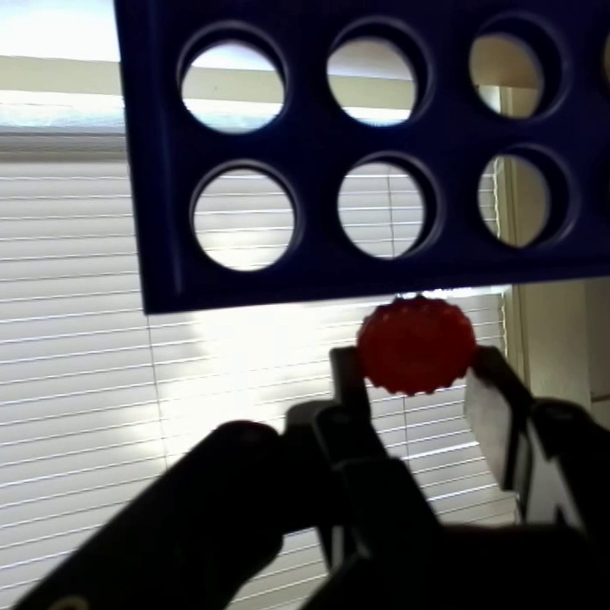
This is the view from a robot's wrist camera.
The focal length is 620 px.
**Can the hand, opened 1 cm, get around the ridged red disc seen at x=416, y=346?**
no

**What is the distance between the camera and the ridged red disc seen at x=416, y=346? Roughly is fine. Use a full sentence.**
From the viewpoint of this photo, the ridged red disc seen at x=416, y=346 is 16 cm away.

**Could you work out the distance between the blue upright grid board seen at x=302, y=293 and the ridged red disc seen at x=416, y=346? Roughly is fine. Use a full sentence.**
The direct distance between the blue upright grid board seen at x=302, y=293 and the ridged red disc seen at x=416, y=346 works out to 3 cm.

